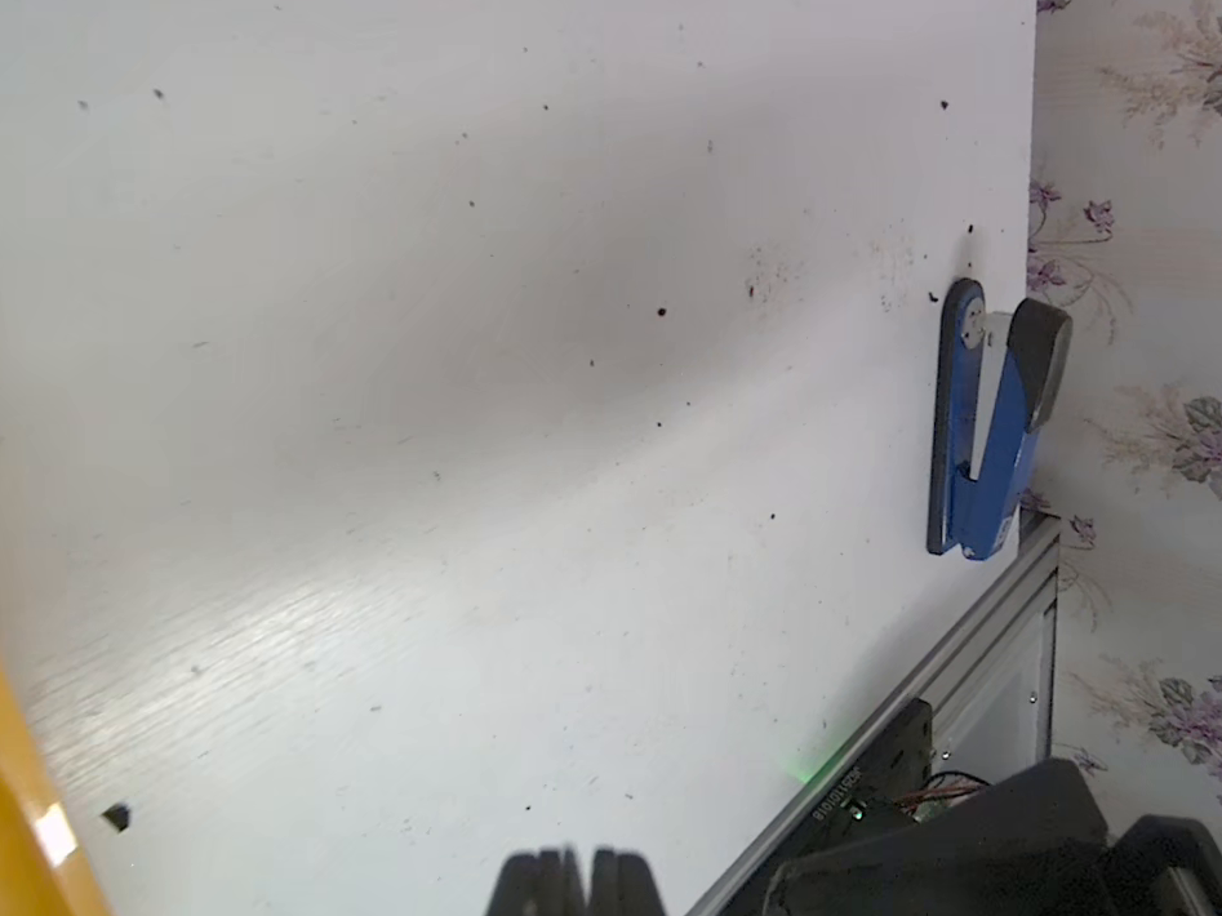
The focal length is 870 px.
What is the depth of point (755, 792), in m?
0.456
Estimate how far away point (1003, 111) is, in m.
0.509
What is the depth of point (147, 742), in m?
0.236
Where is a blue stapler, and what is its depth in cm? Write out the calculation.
Position in the image: (1004, 352)
Endpoints: (982, 558), (1007, 313)
Size in pixels = sqrt((1007 - 982)^2 + (558 - 313)^2) = 246 px
Real size: about 13.9 cm
Distance = focal length * real size / size in pixels = 870 * 13.9 / 246 = 49.2 cm
